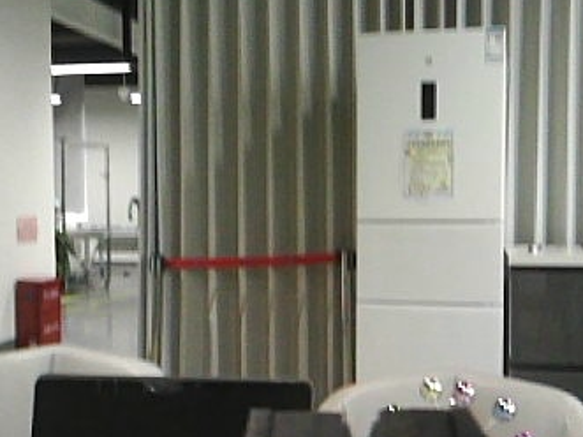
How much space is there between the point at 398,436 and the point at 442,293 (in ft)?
11.058

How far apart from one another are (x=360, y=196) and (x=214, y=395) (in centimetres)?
262.6

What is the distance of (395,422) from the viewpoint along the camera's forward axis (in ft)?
0.371

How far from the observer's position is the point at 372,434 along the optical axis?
0.112 meters

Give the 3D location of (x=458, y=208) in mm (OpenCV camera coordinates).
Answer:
(659, -38, 3383)

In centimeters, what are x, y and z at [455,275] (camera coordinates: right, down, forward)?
(65.0, 22.7, 340.1)

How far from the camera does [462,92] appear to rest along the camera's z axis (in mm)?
3367

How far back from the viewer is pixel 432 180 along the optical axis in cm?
340.6

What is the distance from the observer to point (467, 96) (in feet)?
11.028

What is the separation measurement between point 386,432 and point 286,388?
0.794 metres

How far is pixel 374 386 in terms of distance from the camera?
1.173 meters

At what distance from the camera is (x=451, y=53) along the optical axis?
11.077ft

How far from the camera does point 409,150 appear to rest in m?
3.425

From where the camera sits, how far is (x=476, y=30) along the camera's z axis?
335.1 centimetres

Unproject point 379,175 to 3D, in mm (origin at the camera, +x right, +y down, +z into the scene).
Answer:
(353, -173, 3464)
